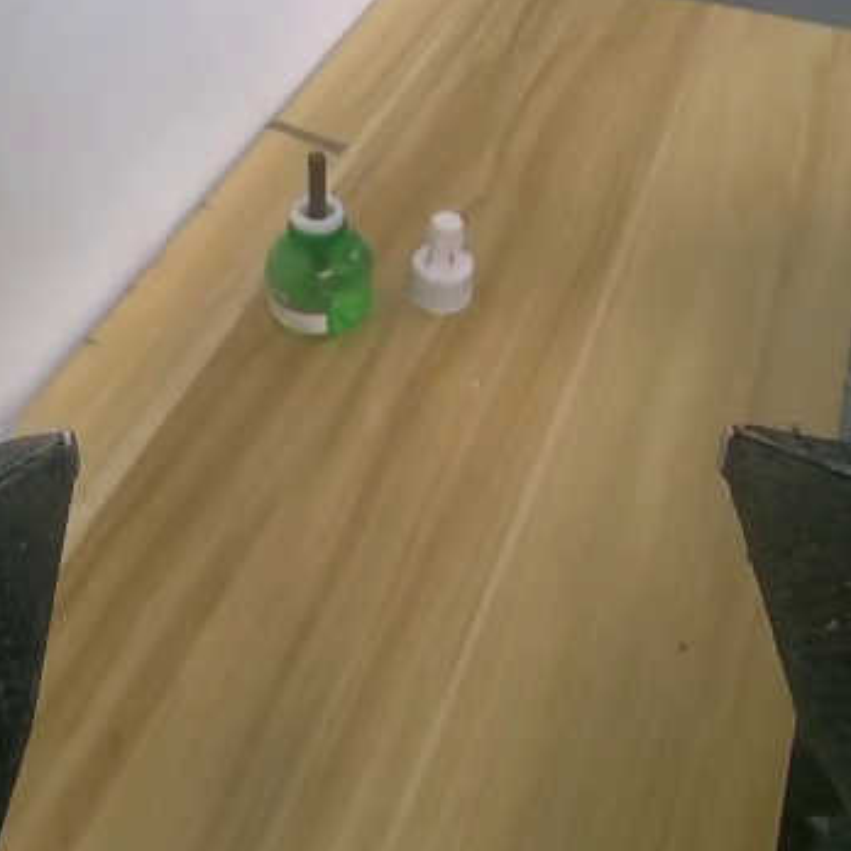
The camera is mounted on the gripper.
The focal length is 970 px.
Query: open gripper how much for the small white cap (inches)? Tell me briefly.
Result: To grasp the small white cap, the gripper must open about 1.0 inches.
